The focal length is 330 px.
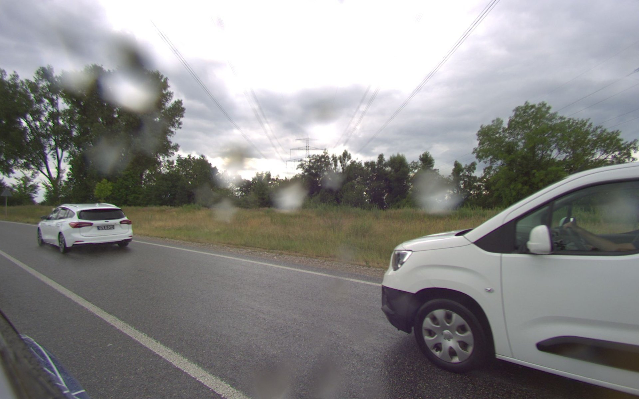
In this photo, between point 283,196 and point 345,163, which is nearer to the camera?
point 345,163

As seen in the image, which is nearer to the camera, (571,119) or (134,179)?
(571,119)

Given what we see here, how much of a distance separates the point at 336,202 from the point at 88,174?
5012cm

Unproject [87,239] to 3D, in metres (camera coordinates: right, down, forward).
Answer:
(-5.83, 1.03, 8.54)

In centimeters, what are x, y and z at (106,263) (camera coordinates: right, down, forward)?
(-524, 159, 838)

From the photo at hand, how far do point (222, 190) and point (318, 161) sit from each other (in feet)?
54.5

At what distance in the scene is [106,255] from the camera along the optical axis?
9.12 meters

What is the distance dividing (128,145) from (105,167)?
22.5ft

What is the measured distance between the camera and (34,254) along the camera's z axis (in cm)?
975

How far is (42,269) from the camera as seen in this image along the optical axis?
24.6 feet

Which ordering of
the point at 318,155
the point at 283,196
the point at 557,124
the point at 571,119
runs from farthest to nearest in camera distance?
the point at 283,196, the point at 318,155, the point at 571,119, the point at 557,124

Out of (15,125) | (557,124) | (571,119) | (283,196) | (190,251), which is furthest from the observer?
(15,125)

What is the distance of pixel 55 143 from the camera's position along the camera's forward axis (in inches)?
2995

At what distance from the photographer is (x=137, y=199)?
6631 cm

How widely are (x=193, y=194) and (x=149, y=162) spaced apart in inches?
815

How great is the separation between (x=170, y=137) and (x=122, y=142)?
39.2ft

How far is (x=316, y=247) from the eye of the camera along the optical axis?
10940mm

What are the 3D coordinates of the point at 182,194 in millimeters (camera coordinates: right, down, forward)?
(-23839, -657, 59852)

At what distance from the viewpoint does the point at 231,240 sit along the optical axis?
13.3m

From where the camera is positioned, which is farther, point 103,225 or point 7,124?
point 7,124

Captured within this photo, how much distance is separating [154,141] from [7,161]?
39675 mm

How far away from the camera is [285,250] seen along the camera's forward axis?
36.3ft

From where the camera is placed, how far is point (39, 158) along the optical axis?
224 feet
